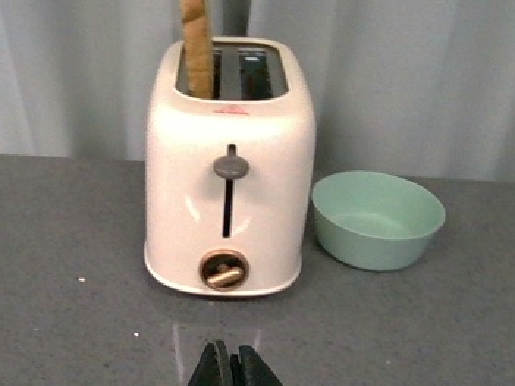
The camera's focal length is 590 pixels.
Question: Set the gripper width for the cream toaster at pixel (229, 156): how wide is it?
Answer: Somewhere near 0.124 m.

